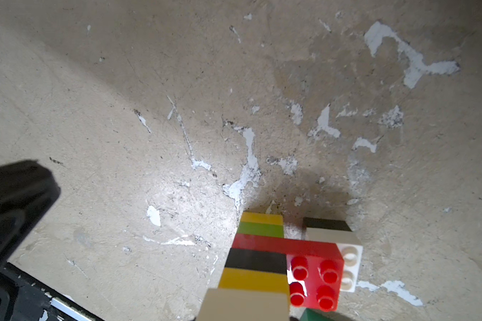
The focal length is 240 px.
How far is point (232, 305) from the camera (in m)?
0.089
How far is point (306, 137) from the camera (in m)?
0.173
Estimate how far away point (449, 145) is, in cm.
16.3
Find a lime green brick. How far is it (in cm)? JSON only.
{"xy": [248, 228], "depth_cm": 16.2}
